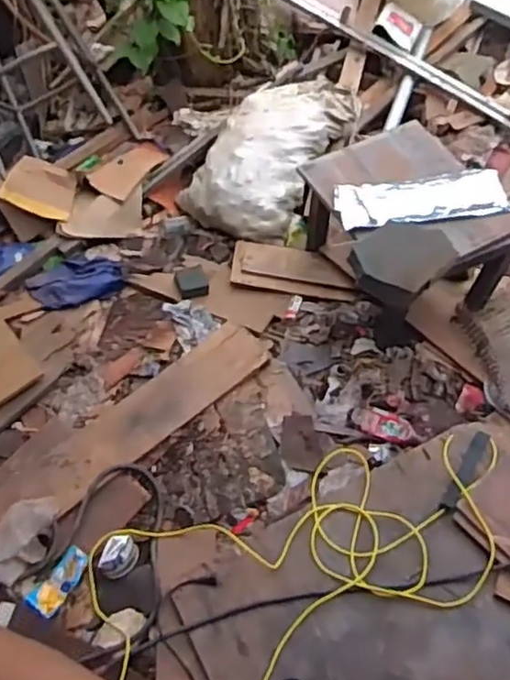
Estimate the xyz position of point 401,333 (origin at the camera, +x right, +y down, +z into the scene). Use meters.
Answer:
(0.450, -0.020, 2.000)

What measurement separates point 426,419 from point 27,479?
3.609 feet

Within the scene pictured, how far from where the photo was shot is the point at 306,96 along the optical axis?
2.224 metres

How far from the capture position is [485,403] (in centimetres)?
186.5

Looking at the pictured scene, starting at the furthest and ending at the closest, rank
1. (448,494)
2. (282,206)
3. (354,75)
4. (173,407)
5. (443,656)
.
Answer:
(354,75) → (282,206) → (173,407) → (448,494) → (443,656)

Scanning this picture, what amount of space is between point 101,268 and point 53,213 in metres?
0.231

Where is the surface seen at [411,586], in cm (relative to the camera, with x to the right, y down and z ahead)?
(36.9, 58.2, 151.8)

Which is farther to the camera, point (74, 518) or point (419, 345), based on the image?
point (419, 345)

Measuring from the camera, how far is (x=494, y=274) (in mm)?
1933

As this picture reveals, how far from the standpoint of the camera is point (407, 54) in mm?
2487

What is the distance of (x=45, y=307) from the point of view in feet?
6.904

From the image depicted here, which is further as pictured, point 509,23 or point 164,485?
point 509,23

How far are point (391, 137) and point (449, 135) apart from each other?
626 millimetres

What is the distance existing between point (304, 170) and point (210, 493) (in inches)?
37.00

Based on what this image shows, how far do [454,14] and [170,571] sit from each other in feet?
7.570

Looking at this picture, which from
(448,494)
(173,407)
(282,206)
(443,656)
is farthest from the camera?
(282,206)

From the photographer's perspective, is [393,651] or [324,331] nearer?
[393,651]

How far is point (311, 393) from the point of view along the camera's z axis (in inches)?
74.03

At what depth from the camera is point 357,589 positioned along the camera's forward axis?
1526mm

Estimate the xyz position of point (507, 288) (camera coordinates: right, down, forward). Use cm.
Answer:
(79.2, -16.1, 203.9)

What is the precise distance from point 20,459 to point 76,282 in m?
0.639

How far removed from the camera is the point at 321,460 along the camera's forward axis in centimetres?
173.2

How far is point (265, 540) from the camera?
1615 mm
